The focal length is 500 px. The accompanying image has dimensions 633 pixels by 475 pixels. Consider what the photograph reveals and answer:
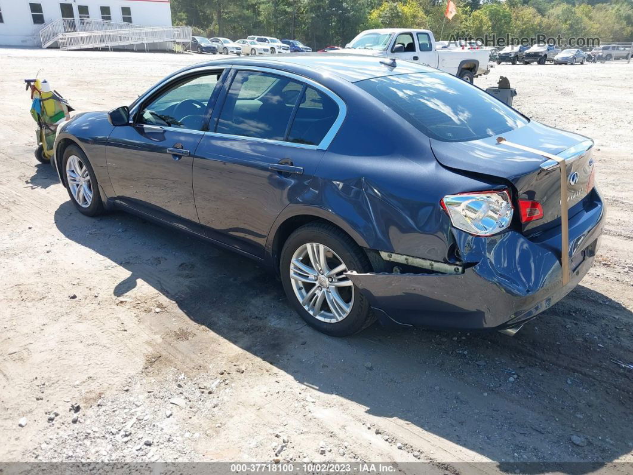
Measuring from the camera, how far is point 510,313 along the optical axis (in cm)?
274

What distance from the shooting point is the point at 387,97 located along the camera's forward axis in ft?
11.0

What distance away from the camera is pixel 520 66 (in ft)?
112

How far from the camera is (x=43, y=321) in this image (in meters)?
3.76

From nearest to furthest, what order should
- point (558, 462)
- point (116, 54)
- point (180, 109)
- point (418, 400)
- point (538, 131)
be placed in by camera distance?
point (558, 462) < point (418, 400) < point (538, 131) < point (180, 109) < point (116, 54)

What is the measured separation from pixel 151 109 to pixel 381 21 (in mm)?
61389

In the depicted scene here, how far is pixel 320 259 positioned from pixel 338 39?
61.3 m

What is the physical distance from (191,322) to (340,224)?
1427 mm

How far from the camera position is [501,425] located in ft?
8.96

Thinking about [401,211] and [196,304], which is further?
[196,304]

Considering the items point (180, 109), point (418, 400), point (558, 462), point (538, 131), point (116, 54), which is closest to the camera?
point (558, 462)

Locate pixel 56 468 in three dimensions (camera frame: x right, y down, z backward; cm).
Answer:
(-130, 116, -252)

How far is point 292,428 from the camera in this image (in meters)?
2.77

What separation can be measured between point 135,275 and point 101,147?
1.45m

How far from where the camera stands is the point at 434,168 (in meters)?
2.88

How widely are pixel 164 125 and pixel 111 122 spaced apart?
2.03 feet

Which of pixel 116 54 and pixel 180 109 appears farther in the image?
pixel 116 54

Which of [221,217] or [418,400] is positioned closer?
[418,400]

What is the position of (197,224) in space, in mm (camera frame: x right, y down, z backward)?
(-1006, -106, -4277)

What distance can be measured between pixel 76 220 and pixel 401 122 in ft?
13.5

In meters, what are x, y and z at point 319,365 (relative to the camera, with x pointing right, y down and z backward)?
(0.02, 0.83, -3.27)

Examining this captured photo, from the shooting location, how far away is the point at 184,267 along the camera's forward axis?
15.0 ft

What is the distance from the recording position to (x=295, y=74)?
3662mm
